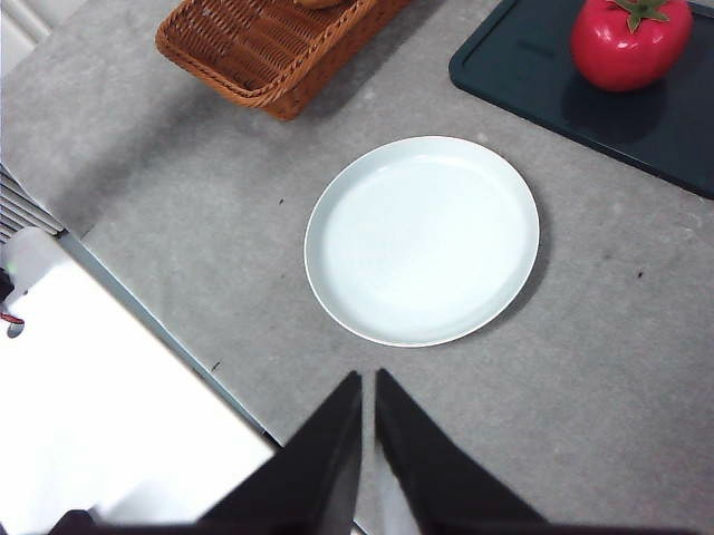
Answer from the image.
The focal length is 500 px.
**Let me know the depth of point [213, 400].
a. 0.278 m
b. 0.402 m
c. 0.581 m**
b. 0.402 m

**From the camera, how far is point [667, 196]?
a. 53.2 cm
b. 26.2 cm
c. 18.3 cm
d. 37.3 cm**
d. 37.3 cm

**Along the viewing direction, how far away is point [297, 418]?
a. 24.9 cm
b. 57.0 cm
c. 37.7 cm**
c. 37.7 cm

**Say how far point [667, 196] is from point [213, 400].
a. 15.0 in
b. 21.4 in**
a. 15.0 in

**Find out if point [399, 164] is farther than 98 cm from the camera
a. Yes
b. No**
b. No

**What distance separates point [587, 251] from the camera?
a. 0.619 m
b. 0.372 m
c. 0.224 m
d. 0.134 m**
b. 0.372 m

